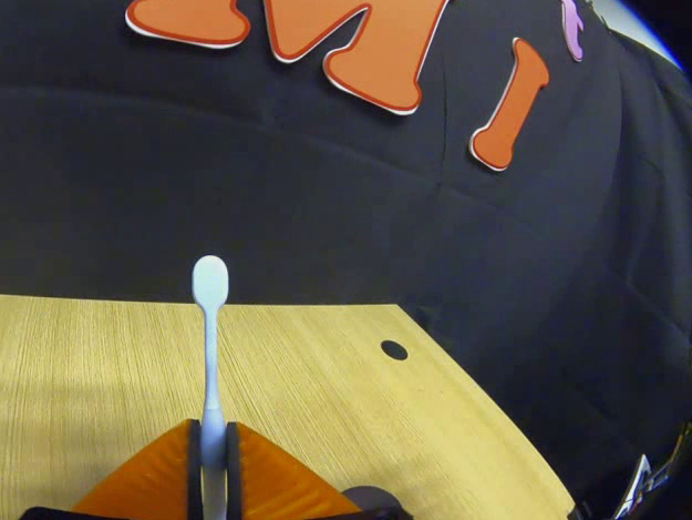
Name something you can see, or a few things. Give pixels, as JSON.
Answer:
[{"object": "white toothbrush", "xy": [209, 312]}]

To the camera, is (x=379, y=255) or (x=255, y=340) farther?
(x=379, y=255)

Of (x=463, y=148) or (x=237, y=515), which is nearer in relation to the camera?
(x=237, y=515)

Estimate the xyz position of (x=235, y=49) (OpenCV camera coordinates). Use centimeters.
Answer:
(-9.1, -25.4, 30.2)

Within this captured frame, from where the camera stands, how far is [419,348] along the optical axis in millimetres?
663

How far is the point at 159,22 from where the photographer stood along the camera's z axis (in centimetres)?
23.9

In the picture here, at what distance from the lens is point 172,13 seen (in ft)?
0.79

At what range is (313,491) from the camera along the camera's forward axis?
8.4 centimetres

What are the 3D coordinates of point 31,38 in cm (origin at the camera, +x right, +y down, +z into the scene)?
(-25.6, -25.5, 16.9)

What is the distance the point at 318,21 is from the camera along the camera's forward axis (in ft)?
1.07

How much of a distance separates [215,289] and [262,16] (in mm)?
353

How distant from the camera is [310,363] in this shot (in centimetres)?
48.4

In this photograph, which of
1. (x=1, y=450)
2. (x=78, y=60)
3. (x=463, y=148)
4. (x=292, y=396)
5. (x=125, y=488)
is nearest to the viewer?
(x=125, y=488)

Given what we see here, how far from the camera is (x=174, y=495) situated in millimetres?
70

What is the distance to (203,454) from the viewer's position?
0.11 meters

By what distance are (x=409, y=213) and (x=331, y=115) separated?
0.823ft

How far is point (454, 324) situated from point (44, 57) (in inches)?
42.99

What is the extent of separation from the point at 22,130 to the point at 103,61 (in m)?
0.12
